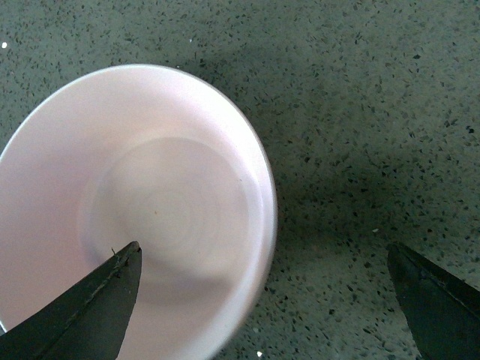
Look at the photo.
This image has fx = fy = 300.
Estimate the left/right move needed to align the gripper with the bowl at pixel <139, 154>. 2.4 inches to the left
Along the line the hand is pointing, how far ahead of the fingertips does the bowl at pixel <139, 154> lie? 2.6 inches
